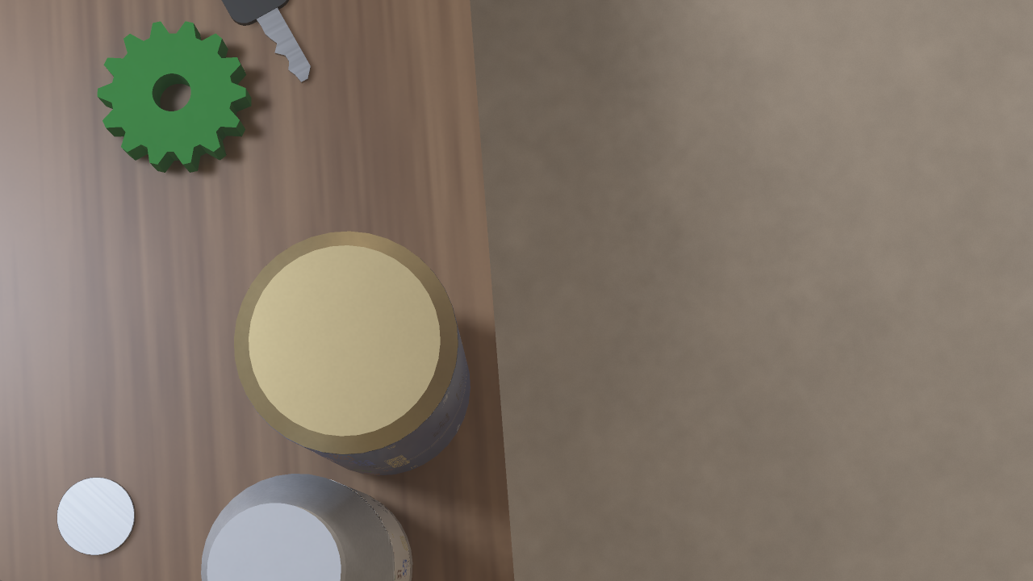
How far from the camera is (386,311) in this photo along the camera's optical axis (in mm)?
471

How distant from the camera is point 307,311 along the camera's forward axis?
1.546 ft

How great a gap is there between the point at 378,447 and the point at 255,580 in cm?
4.4

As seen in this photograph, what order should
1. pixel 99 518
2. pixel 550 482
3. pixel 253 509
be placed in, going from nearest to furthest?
pixel 253 509 < pixel 99 518 < pixel 550 482

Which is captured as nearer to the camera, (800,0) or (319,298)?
(319,298)

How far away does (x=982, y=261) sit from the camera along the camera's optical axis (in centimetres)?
142.5

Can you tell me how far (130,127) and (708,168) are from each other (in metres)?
0.872

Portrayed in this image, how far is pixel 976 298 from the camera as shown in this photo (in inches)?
55.96

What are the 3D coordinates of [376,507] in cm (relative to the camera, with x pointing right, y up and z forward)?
(-3.7, -5.7, 52.9)

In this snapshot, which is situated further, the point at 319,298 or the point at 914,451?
the point at 914,451

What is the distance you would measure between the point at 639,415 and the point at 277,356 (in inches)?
37.56

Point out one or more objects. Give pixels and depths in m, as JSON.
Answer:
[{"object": "coin", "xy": [96, 516], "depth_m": 0.596}, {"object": "can", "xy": [353, 353], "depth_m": 0.470}]

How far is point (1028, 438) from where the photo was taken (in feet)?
4.621

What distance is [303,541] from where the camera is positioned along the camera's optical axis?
1.475 ft

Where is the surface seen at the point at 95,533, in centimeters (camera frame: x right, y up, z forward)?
(-12.5, -7.2, 59.6)

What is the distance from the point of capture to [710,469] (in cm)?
140.6

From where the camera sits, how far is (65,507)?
0.597 meters

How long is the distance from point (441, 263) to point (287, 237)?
0.047 metres
